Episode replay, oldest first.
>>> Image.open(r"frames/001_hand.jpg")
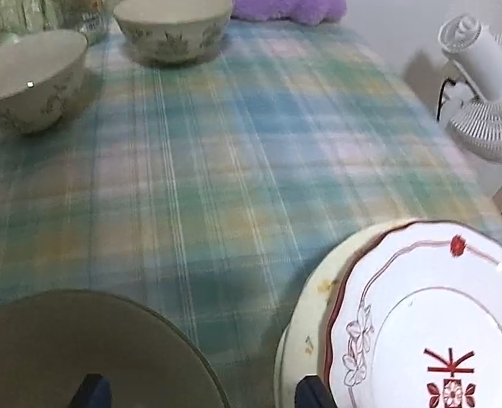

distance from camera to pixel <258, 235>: 24.1 cm.
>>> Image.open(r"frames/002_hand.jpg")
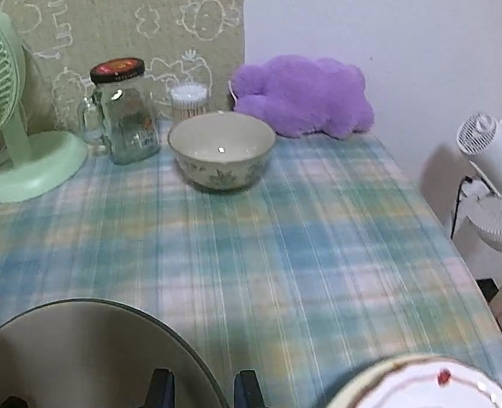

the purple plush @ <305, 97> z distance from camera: 53.3 cm.
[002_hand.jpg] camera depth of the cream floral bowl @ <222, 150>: 46.5 cm.
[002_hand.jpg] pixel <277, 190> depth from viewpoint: 45.8 cm.
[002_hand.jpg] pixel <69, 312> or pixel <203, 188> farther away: Pixel <203, 188>.
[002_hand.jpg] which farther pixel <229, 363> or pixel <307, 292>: Pixel <307, 292>.
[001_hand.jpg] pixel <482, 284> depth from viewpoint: 19.4 cm.
